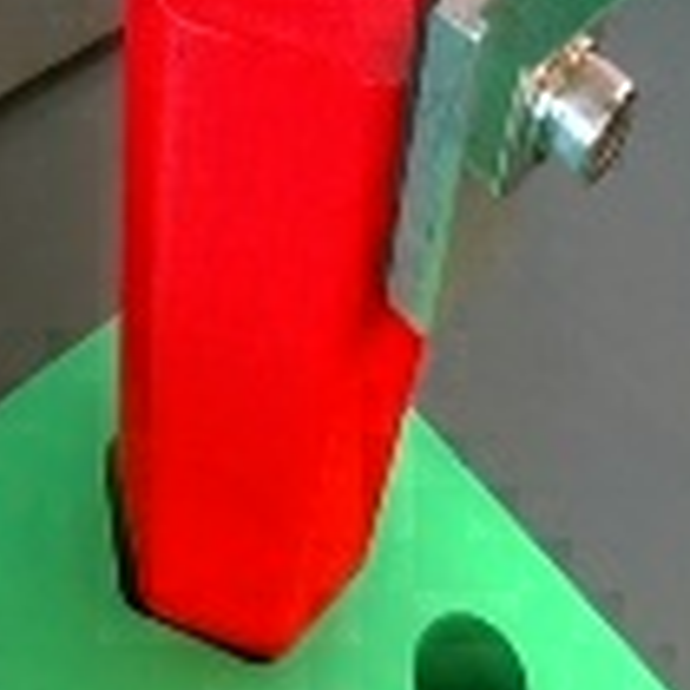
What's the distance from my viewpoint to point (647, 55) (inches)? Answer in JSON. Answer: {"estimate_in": 16.1}
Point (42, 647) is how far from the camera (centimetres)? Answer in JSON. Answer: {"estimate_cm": 18.0}
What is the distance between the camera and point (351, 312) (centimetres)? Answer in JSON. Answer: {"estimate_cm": 13.5}
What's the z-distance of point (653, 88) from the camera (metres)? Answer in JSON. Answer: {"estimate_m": 0.397}
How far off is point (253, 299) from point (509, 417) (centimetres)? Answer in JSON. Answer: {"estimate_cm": 17.5}
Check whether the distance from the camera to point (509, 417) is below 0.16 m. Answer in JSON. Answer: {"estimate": false}
